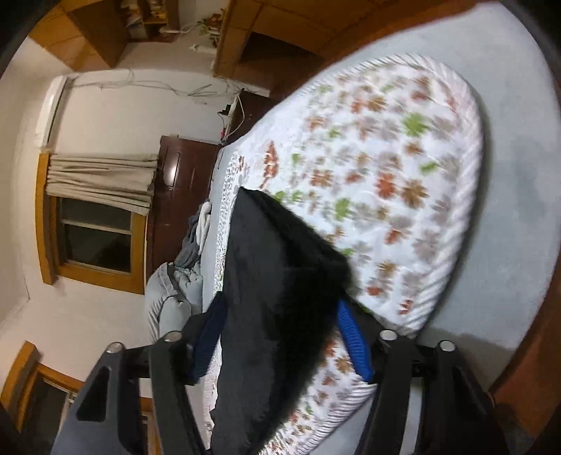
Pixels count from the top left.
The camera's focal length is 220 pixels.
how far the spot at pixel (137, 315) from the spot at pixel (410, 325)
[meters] 2.730
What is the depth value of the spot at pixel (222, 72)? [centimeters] 157.4
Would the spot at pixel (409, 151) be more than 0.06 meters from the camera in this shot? Yes.
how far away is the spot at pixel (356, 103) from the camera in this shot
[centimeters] 12.0
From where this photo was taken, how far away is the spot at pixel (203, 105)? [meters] 1.750
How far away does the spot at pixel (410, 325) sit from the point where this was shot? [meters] 0.082
